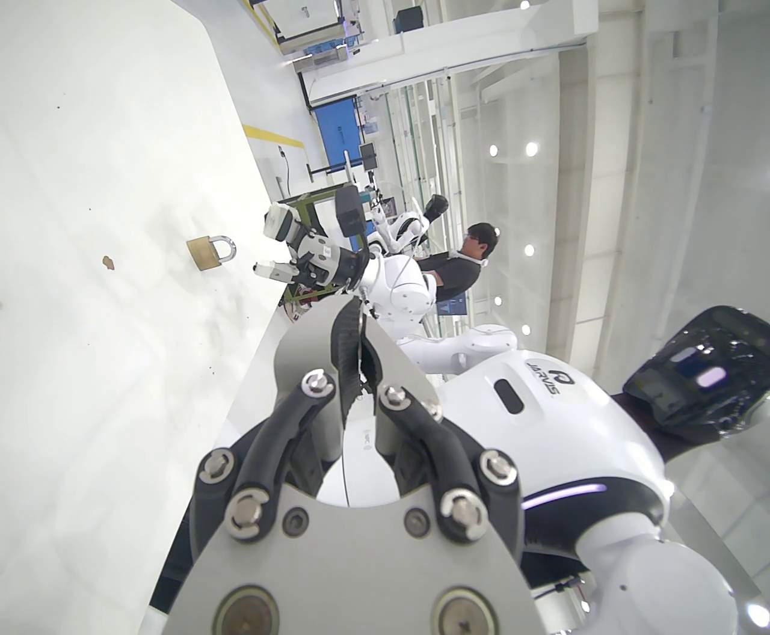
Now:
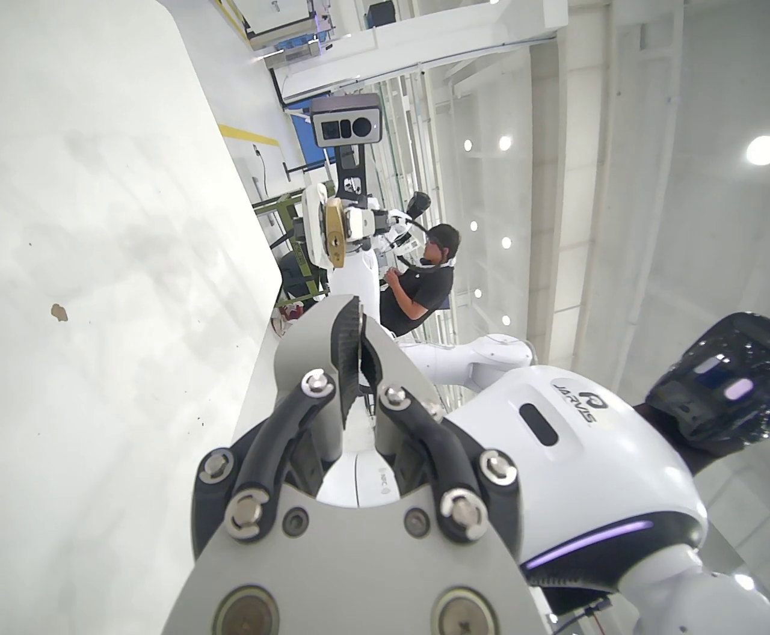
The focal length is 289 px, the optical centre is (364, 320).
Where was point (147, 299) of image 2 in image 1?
[175, 263]
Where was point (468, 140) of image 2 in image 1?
[494, 145]
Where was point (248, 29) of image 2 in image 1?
[278, 34]
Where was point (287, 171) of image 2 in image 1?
[311, 172]
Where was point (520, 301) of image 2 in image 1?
[540, 310]
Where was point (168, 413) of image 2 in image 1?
[185, 356]
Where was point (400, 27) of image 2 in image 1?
[427, 32]
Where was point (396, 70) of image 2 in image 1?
[422, 74]
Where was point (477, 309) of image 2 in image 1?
[496, 317]
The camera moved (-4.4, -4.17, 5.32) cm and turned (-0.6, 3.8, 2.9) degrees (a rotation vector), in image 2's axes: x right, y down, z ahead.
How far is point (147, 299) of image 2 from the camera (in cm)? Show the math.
Same point in image 1: (175, 263)
Lens distortion: small
With the camera's turn undone = (175, 263) rotated by (0.6, -3.8, -2.9) degrees = (143, 268)
Parallax in y = 268 − 299 = -31 px
Pixels from centre = 268 − 320 = -52 px
Depth = (focal length × move down − pixels from centre × move ahead) ÷ parallax = (289 × (-4.17) − (-52) × 5.32) ÷ (-31) = (-1205.13 − (-276.64)) ÷ (-31) = -928.49 ÷ (-31) = 30.0 cm
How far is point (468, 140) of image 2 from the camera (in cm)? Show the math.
Same point in image 1: (494, 145)
Lens distortion: small
With the camera's turn undone = (494, 145) rotated by (0.6, -3.8, -2.9) degrees = (464, 140)
Parallax in x = 464 − 468 = -4 px, too small to triangulate
Depth ≈ 490.6 cm
